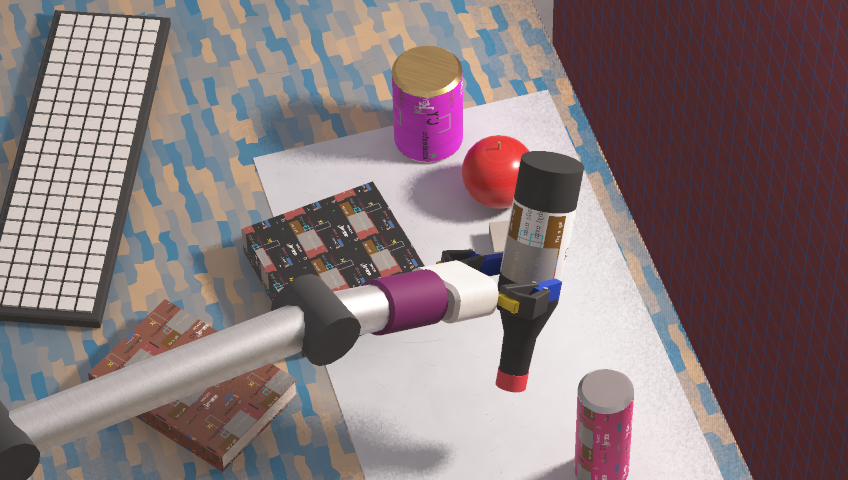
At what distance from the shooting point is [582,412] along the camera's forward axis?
2.649 metres

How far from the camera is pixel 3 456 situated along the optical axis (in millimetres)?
2308

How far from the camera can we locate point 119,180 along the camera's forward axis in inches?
117.26

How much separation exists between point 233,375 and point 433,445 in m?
0.383

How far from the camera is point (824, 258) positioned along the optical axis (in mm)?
3141

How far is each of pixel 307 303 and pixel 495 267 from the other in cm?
28.0

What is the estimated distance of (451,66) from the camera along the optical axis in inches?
116.06

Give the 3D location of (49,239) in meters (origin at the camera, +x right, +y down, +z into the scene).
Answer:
(-0.388, -0.001, 2.927)

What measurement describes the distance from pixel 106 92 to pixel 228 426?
0.484 m

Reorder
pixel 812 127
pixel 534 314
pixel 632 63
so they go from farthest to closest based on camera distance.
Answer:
pixel 632 63, pixel 812 127, pixel 534 314

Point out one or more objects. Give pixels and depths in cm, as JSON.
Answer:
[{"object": "can", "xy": [427, 103], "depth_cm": 293.3}, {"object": "keyboard", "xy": [77, 166], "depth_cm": 299.2}]

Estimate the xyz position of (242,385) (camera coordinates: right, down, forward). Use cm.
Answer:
(-17.9, 14.4, 279.2)

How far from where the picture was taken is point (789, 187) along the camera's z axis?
3204mm

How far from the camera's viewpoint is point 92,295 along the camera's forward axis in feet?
9.443

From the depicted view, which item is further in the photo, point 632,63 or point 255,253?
point 632,63

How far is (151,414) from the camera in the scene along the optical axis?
2.772 meters

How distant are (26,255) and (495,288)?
57.0 centimetres

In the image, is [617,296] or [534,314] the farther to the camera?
[617,296]
